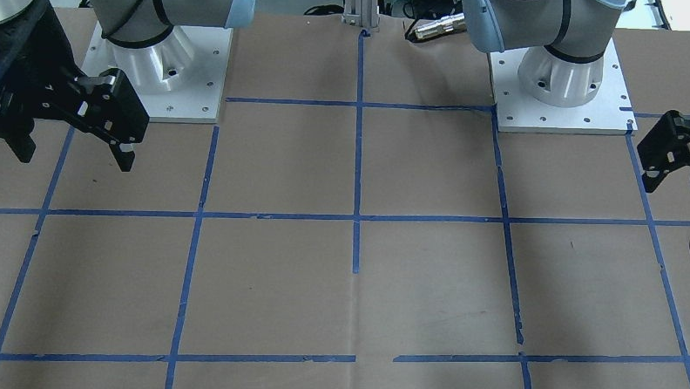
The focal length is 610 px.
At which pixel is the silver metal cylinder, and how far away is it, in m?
(449, 23), 1.175 m
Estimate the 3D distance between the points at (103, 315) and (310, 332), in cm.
29.7
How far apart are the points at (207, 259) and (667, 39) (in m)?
0.98
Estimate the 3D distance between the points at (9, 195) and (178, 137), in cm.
27.3
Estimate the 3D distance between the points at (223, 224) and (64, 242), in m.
0.24
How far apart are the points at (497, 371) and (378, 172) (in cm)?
38.7
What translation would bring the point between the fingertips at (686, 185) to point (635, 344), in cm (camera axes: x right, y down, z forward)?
3.7, 19.8, 24.0
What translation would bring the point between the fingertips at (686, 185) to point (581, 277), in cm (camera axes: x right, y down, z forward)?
-2.5, 10.2, 29.5
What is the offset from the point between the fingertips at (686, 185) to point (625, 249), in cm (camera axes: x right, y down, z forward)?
5.4, 5.7, 32.6
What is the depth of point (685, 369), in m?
0.86
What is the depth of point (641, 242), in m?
0.97
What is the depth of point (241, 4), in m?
0.92
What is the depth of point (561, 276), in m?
0.94
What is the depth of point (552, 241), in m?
0.96
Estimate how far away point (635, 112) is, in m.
1.11
